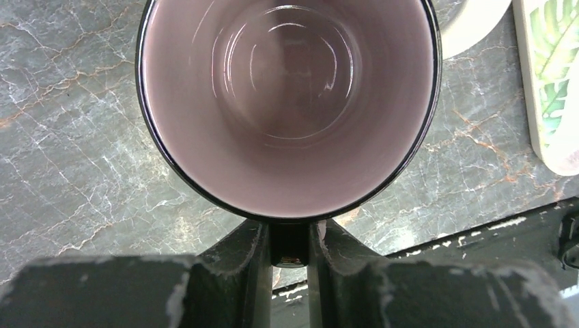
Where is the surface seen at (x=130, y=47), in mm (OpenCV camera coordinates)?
(-97, -69, 173)

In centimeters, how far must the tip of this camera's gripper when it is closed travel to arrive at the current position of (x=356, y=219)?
11.4

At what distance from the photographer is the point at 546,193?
29.7 cm

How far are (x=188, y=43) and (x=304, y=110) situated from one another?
0.056m

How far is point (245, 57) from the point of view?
0.131 m

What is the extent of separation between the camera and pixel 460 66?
9.19 inches

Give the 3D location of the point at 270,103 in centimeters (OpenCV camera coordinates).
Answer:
(-1.1, -2.8, 13.5)

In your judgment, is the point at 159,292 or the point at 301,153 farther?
the point at 301,153

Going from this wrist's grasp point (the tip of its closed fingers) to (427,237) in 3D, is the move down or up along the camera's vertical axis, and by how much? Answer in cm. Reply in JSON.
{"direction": "down", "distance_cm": 4.8}

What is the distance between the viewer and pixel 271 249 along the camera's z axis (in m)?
0.083

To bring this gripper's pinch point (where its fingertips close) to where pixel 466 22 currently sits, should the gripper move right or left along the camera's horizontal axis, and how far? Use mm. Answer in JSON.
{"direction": "right", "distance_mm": 68}

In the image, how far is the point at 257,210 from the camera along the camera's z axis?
0.091 meters

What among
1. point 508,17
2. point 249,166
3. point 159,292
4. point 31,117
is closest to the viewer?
point 159,292

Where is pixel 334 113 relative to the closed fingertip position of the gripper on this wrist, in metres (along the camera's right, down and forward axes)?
(0.020, -0.041, -0.018)

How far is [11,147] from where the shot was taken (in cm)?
17.1

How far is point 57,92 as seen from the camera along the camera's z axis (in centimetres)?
16.9

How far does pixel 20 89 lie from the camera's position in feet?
0.540

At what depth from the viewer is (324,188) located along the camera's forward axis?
0.101m

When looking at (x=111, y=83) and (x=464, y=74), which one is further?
(x=464, y=74)

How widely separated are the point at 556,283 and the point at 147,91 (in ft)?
1.498

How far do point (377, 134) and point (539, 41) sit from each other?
237mm

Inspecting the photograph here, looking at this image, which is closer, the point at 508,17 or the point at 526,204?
the point at 508,17

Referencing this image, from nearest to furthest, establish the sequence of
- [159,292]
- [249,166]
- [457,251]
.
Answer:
[159,292] < [249,166] < [457,251]

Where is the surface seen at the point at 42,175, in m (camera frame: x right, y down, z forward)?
(-0.154, 0.007, 0.178)

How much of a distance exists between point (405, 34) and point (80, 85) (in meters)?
0.179

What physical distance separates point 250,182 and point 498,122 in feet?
0.830

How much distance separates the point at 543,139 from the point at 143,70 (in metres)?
0.331
